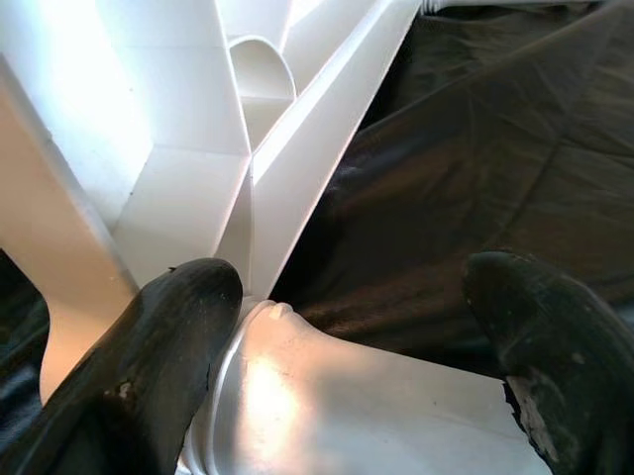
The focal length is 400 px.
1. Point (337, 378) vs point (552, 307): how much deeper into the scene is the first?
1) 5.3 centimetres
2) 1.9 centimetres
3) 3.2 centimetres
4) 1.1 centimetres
3) 3.2 centimetres
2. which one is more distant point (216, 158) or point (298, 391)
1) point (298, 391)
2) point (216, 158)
2) point (216, 158)
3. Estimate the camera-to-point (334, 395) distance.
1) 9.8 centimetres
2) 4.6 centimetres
1) 9.8 centimetres
